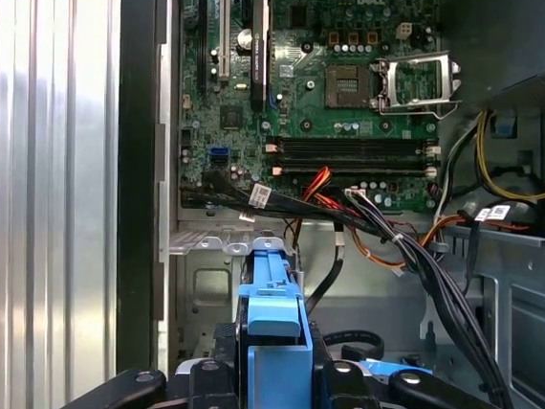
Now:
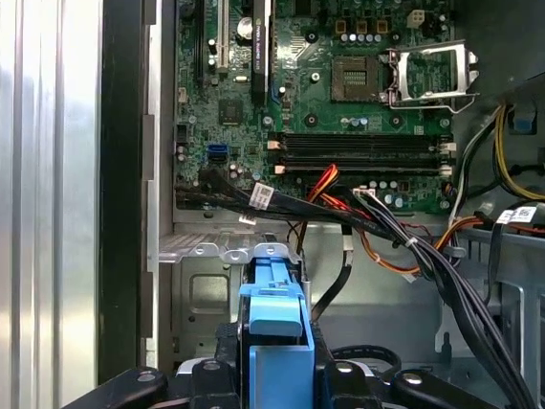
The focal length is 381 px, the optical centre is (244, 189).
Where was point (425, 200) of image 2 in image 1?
[413, 200]
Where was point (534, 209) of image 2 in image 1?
[507, 207]
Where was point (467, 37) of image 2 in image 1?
[451, 48]
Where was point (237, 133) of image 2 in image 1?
[237, 137]
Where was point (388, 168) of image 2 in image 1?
[378, 169]
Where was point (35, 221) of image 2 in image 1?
[48, 219]
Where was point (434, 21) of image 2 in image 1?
[421, 33]
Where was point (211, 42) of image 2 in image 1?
[213, 53]
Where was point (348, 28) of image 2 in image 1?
[341, 39]
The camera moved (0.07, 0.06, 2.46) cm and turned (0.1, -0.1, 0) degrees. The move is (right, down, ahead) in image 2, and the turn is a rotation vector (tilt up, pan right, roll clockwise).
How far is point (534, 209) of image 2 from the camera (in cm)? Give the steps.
Same point in image 1: (507, 207)
Lens distortion: small
Corrected for the turn = (507, 207) rotated by (-0.1, 0.1, 0) degrees = (508, 208)
Shift in x = 508 - 534 = -26 px
Pixels from centre = 508 - 244 = 264 px
Depth = (focal length * move right - pixels from centre * move ahead) / shift = (381 * 0.07 - 264 * 2.46) / (-26) = (26.67 - 649.44) / (-26) = -622.77 / (-26) = 24.0 cm
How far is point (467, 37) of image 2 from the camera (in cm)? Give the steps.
Same point in image 1: (451, 48)
Lens distortion: small
Corrected for the turn = (451, 48) rotated by (-0.1, 0.1, 0) degrees = (452, 49)
Shift in x = 452 - 467 = -15 px
Pixels from centre = 452 - 244 = 208 px
Depth = (focal length * move right - pixels from centre * move ahead) / shift = (381 * 0.07 - 208 * 2.46) / (-15) = (26.67 - 511.68) / (-15) = -485.01 / (-15) = 32.3 cm
